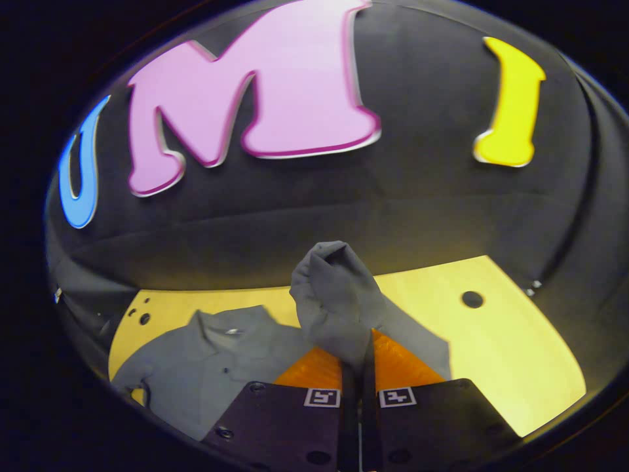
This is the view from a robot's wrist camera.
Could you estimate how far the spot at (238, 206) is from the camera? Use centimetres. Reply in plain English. The image puts the spot at (238, 206) at a depth of 33.4 centimeters.
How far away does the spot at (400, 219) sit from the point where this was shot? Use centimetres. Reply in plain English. The distance from the camera to the spot at (400, 219) is 36.3 centimeters.
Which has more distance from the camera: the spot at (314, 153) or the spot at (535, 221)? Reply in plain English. Comparing how far the spot at (535, 221) and the spot at (314, 153) are from the camera, the farther is the spot at (535, 221).
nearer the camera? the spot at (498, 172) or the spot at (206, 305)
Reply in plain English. Between the spot at (206, 305) and the spot at (498, 172), the nearer to the camera turns out to be the spot at (498, 172).
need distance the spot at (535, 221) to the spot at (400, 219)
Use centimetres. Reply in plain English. In the real scene, the spot at (535, 221) and the spot at (400, 219) are separated by 46.6 centimeters, point to point.
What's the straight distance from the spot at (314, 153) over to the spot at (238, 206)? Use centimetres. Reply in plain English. The distance separating the spot at (314, 153) and the spot at (238, 206) is roughly 15.8 centimeters.
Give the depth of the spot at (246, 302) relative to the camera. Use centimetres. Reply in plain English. The distance between the lens and the spot at (246, 302) is 49.7 centimeters.
